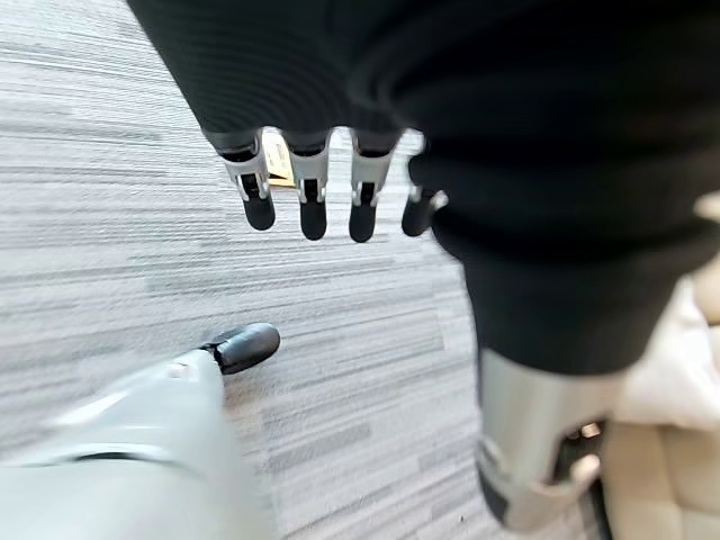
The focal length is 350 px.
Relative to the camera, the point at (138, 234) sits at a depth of 56.7 cm.
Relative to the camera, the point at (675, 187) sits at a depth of 5.1 cm.
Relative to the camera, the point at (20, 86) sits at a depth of 52.3 cm.
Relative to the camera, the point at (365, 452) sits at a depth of 70.1 cm.
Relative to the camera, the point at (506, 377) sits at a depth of 7.4 cm.
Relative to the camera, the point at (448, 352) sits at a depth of 85.8 cm.
